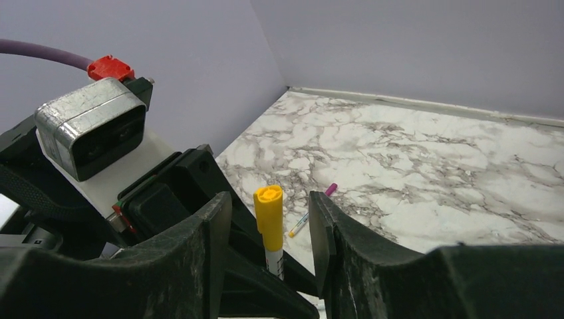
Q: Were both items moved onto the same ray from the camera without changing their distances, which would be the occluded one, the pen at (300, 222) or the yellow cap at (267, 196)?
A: The pen
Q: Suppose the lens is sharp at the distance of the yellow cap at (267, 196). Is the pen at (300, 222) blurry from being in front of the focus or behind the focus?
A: Behind the focus
